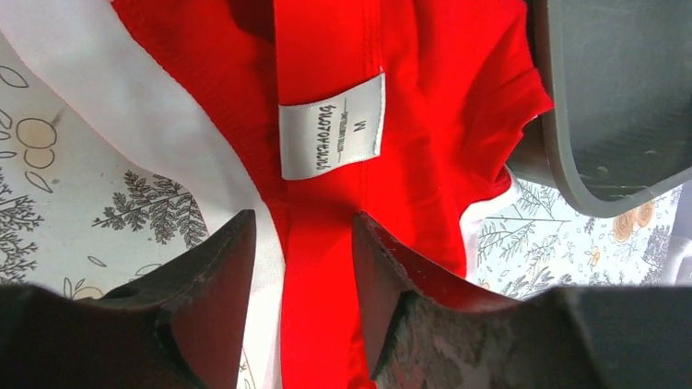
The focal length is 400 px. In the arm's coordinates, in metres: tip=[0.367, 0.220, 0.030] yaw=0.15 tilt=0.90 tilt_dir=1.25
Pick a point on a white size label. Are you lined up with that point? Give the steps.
White size label: pixel (329, 128)
Where the gripper would land if lowered straight down: (302, 219)
Offset right in the image ≈ -0.009 m, after correcting for the viewing angle (in raw pixels, the point is right of the landing spot)
Offset up in the image ≈ 0.034 m
Image right, in the arm's axes = (cos(yaw), sin(yaw)) = (cos(0.15), sin(0.15)) = (0.989, 0.149)
Image up, in the arm's axes = (-sin(yaw), cos(yaw)) = (-0.149, 0.989)
Move = offset right × image right + offset up × image up = -0.009 × (0.989, 0.149) + 0.034 × (-0.149, 0.989) = (-0.014, 0.032) m
New position = tip + move = (0.367, 0.220) + (-0.014, 0.032) = (0.353, 0.252) m
Length of the move = √((-0.014)² + 0.032²) = 0.035 m
Lined up (within 0.02 m)? 0.035 ≥ 0.02, so no
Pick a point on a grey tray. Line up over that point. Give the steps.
Grey tray: pixel (606, 148)
Where the gripper would land if lowered straight down: (302, 219)
Offset right in the image ≈ 0.259 m
Offset up in the image ≈ 0.019 m
Image right, in the arm's axes = (cos(yaw), sin(yaw)) = (cos(0.15), sin(0.15)) = (0.989, 0.149)
Image up, in the arm's axes = (-sin(yaw), cos(yaw)) = (-0.149, 0.989)
Move = offset right × image right + offset up × image up = 0.259 × (0.989, 0.149) + 0.019 × (-0.149, 0.989) = (0.253, 0.057) m
New position = tip + move = (0.367, 0.220) + (0.253, 0.057) = (0.620, 0.277) m
Length of the move = √(0.253² + 0.057²) = 0.259 m
Already lined up (within 0.02 m)? 0.259 ≥ 0.02, so no
